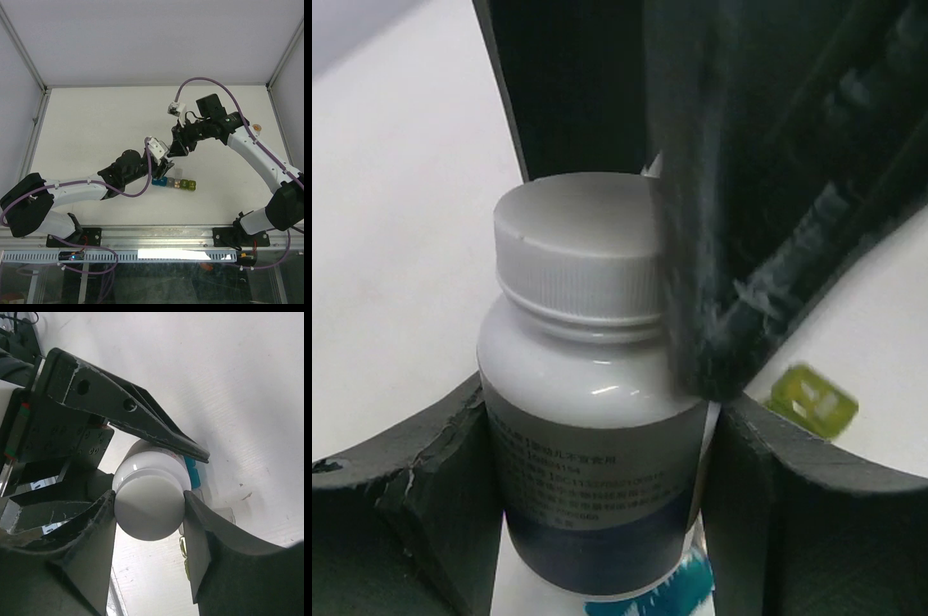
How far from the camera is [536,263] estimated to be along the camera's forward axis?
0.077 metres

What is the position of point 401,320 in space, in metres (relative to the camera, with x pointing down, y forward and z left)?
(0.009, 0.345, 0.153)

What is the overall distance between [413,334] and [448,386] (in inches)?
1.96

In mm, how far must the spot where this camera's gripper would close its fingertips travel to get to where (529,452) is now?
59

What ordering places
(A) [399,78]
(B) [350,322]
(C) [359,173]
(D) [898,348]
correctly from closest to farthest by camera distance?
(D) [898,348]
(B) [350,322]
(C) [359,173]
(A) [399,78]

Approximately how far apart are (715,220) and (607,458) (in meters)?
0.047

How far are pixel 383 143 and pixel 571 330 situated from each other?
443 mm

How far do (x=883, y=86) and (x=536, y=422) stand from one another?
7.0 centimetres

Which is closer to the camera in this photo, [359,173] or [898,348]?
[898,348]

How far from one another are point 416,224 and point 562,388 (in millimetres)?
350

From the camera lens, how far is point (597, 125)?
10.7 cm

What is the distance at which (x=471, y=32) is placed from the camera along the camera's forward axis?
52.4cm

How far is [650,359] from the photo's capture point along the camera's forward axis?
85mm

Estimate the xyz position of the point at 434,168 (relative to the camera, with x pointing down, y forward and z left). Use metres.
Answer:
(-0.118, 0.421, 0.157)

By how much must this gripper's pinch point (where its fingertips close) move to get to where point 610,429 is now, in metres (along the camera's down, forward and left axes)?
(0.001, -0.065, -0.003)

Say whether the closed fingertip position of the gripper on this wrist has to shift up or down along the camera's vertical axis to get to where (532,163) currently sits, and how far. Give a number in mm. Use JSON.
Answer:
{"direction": "up", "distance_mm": 49}

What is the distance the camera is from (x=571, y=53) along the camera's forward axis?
0.098 metres

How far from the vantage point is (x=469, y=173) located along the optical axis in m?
0.416

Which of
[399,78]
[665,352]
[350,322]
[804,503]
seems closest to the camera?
[804,503]

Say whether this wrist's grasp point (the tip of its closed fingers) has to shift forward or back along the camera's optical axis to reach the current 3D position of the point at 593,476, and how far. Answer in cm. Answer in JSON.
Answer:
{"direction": "back", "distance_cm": 5.9}

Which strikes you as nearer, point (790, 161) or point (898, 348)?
point (790, 161)

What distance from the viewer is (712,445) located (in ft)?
0.373

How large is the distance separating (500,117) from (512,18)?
38.5 cm

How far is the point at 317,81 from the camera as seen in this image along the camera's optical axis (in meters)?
0.500

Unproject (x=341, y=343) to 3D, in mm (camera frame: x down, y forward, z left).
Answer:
(24, 338, 192)

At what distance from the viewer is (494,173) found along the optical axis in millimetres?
413

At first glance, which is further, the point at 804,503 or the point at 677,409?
the point at 677,409
